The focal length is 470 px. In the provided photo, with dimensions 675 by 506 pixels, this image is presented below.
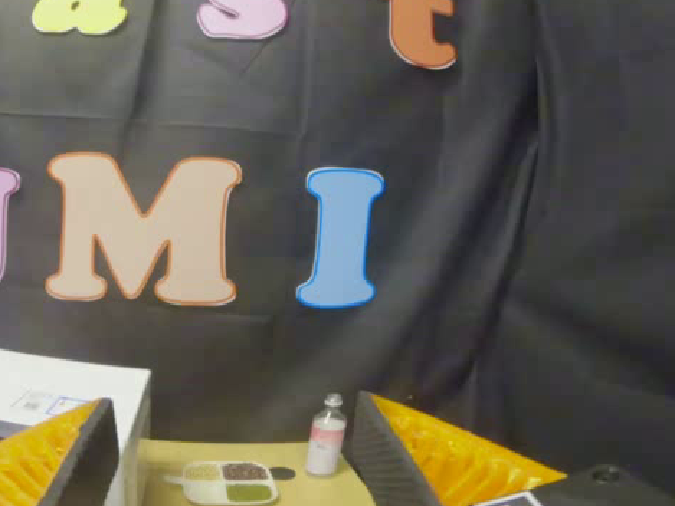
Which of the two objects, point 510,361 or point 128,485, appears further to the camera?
point 510,361

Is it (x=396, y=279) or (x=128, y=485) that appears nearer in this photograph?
(x=128, y=485)

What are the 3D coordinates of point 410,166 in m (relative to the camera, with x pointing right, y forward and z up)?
(0.160, 0.960, 0.203)

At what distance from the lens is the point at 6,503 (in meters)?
0.070

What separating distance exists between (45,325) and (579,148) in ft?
3.900

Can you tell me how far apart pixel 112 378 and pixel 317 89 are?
0.724 m

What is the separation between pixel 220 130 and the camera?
85.5 centimetres

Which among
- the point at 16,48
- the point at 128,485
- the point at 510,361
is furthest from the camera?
the point at 510,361

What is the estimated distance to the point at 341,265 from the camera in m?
0.942

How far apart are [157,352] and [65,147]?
19.88 inches

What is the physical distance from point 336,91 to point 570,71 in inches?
22.23

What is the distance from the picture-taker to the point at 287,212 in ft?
2.959

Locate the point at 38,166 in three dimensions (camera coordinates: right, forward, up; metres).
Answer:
(-0.580, 0.754, 0.188)

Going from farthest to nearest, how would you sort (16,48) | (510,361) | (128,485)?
(510,361) > (16,48) > (128,485)

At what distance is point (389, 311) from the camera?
0.973 m

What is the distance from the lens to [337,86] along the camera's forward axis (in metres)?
0.903

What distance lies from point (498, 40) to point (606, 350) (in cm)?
80.3

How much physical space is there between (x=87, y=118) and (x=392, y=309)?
770 mm

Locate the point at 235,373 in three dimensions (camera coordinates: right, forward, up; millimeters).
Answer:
(-197, 903, -282)

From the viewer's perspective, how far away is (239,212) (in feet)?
2.874

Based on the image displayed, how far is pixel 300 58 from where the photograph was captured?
88.4 cm

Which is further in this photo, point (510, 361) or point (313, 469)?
point (510, 361)

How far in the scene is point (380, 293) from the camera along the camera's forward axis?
0.971 meters
